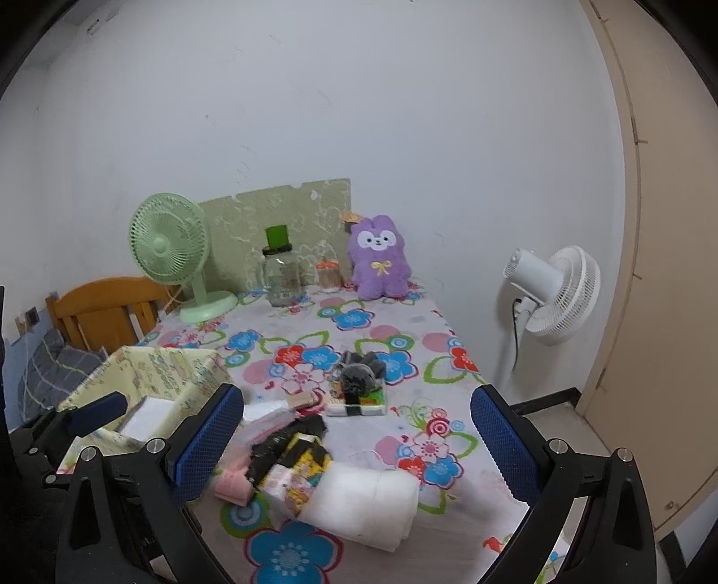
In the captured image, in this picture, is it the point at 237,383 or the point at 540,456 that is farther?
the point at 237,383

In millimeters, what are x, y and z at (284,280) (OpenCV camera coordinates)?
(-165, -63, 616)

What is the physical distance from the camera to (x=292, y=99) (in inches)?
22.05

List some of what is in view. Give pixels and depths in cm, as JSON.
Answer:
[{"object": "white floor fan", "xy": [552, 292], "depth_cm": 58.2}, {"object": "rolled white towel", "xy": [368, 503], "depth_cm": 18.4}, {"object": "yellow-patterned pack", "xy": [296, 476], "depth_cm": 19.3}, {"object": "yellow fabric storage box", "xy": [180, 364], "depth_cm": 29.3}, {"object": "purple plush", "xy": [379, 258], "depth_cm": 61.8}]

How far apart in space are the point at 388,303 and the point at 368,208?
26.7cm

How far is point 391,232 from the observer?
65.2cm

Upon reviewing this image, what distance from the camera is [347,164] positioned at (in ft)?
2.11

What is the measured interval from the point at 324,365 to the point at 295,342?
0.311ft

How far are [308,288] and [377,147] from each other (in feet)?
1.38

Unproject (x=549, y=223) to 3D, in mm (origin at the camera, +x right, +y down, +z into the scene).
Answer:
(623, -270, 706)

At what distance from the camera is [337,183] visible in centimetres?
66.4

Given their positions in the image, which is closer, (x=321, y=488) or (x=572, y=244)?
(x=321, y=488)

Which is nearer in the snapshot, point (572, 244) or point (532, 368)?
point (572, 244)

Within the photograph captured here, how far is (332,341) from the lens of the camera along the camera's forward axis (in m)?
0.48

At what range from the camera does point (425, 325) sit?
0.50m

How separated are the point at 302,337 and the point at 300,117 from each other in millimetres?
555

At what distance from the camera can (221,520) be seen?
0.588 feet

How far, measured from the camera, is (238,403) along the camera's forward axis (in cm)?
10.0
